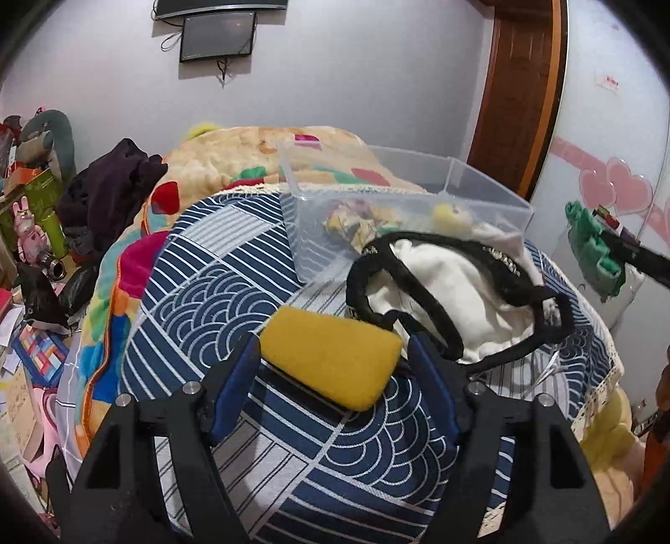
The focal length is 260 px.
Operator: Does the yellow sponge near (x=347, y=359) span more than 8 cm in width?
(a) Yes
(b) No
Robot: b
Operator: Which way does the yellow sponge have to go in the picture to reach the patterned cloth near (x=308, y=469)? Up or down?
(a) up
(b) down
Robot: b
